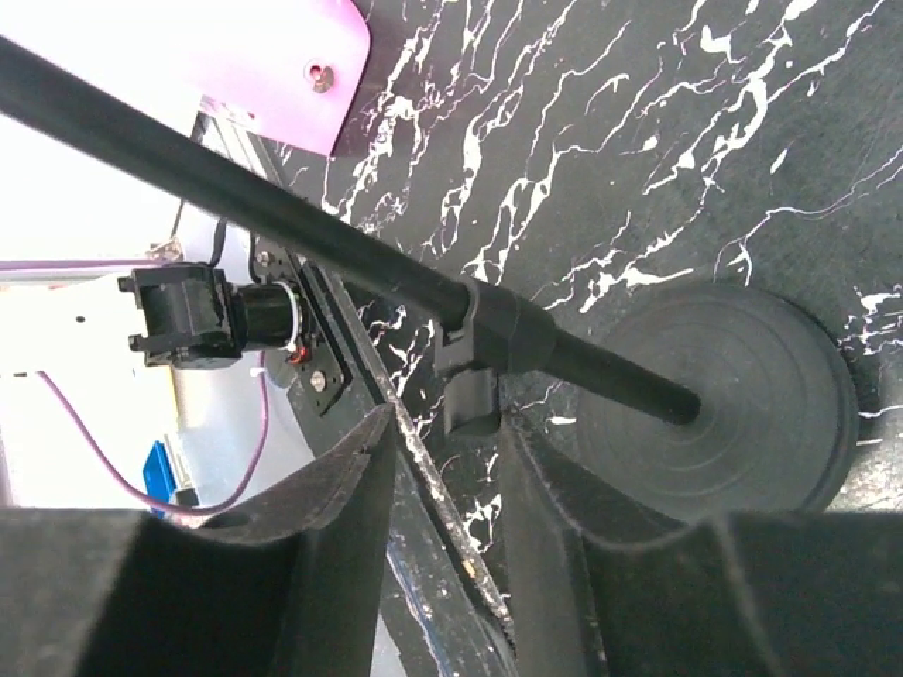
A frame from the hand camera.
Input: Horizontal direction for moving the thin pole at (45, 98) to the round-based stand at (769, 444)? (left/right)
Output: right
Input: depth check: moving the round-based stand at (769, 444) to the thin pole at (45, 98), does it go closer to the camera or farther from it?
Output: closer
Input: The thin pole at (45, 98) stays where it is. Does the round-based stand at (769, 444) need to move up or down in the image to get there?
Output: up
